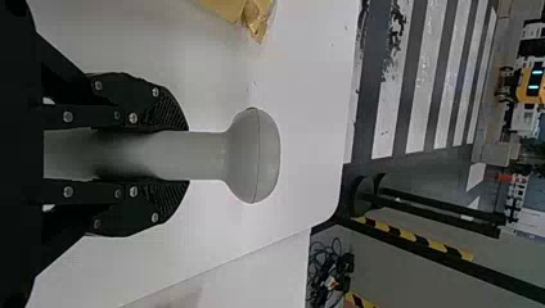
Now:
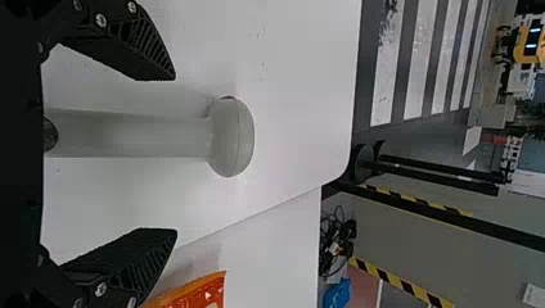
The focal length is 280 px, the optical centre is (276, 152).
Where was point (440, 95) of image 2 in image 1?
[442, 131]
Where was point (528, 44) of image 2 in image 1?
[531, 85]
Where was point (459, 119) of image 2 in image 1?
[462, 155]
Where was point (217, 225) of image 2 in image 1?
[197, 271]
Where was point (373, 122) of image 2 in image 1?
[374, 155]
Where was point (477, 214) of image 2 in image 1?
[478, 256]
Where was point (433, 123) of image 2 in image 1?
[436, 158]
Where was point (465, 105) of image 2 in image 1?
[469, 141]
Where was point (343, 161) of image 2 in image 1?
[333, 204]
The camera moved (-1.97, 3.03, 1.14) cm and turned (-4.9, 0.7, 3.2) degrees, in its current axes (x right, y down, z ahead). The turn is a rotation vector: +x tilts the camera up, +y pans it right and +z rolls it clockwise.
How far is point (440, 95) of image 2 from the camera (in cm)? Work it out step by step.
Match in image 1: (442, 131)
Lens distortion: small
Without the rotation = (442, 131) rotated by (4.9, -0.7, -3.2) degrees = (437, 98)
Shift in x = 437 - 440 = -3 px, too small to triangulate
Depth ≈ 354.6 cm
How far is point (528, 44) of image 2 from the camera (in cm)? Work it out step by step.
Match in image 1: (531, 85)
Lens distortion: small
Without the rotation = (531, 85) rotated by (4.9, -0.7, -3.2) degrees = (527, 46)
Shift in y = 46 - 44 = 2 px, too small to triangulate
Depth ≈ 493.2 cm
